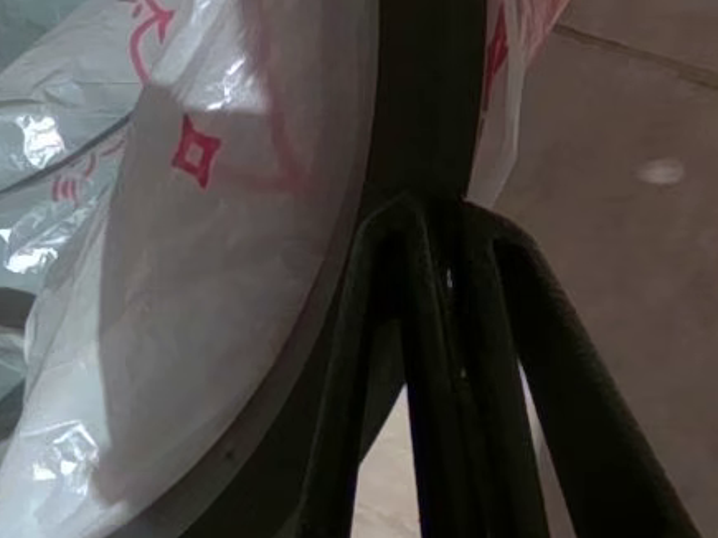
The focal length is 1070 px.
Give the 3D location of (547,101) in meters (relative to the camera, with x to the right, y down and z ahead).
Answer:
(0.071, -0.063, 0.403)

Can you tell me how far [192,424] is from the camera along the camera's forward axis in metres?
0.157

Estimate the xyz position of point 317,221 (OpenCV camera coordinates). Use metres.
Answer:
(-0.006, -0.006, 0.145)

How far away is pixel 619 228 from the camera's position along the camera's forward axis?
0.422 meters

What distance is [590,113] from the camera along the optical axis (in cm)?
40.2

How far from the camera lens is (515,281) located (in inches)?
4.68

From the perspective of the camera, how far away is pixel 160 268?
155 mm

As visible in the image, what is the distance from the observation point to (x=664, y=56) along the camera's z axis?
1.276 feet

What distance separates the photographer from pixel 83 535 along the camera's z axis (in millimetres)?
166

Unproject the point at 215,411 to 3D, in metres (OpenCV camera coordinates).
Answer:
(-0.021, 0.021, 0.155)

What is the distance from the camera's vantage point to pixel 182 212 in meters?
0.154

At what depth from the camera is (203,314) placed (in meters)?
0.153

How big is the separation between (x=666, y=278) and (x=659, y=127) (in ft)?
0.211
